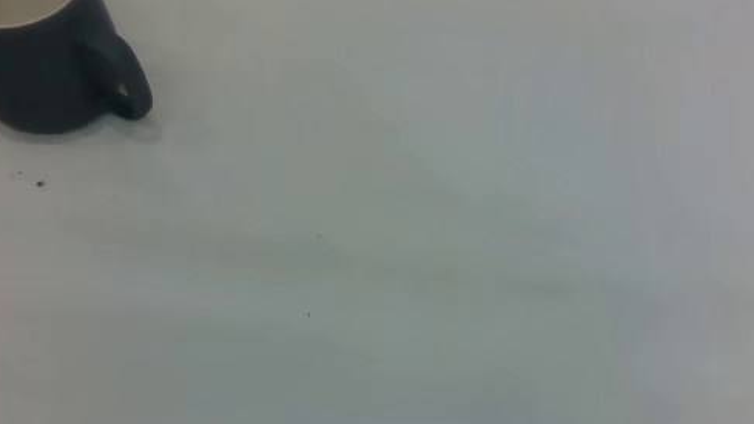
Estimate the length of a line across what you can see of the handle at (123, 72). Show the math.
True size ≈ 2.8 cm
Edge pixels: (98, 86), (139, 65)
Apparent size = √((139 - 98)² + (86 - 65)²) = 46 px
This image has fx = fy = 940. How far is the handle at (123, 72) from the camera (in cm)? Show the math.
Distance from the camera = focal length · true size / apparent size = 940 · 2.8 / 46 = 57.2 cm
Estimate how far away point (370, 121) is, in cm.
59.6
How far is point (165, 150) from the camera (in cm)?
58.2
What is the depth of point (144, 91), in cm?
57.2
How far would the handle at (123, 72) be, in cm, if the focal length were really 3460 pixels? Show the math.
Distance from the camera = focal length · true size / apparent size = 3460 · 2.8 / 46 = 210.6 cm
